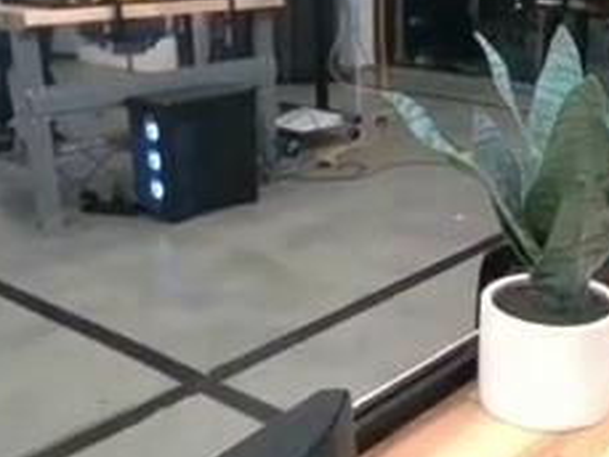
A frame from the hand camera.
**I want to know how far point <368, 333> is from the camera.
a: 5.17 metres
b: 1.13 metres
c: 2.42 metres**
c

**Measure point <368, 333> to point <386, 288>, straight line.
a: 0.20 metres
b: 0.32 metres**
b

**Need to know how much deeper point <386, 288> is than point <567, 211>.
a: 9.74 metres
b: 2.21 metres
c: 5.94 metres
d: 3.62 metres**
b

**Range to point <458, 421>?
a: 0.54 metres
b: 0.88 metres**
a

